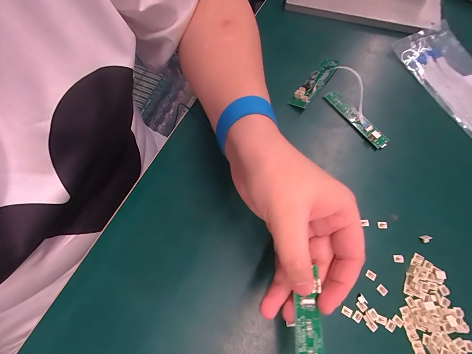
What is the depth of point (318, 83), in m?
0.272
